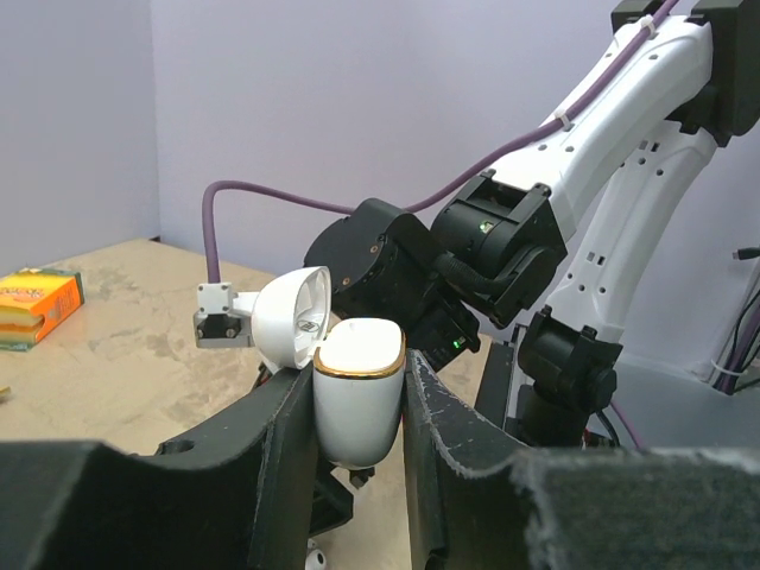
[request] What's the span of the white earbud near (360, 361) along its longest direction in millimetres? No need to be exact.
[reply] 40 mm
[request] How wide does the white earbud near (360, 361) measure in millimetres? No need to be exact.
[reply] 21 mm
[request] the depth at the white earbud near (360, 361) in millimetres? No need to be exact.
[reply] 112 mm
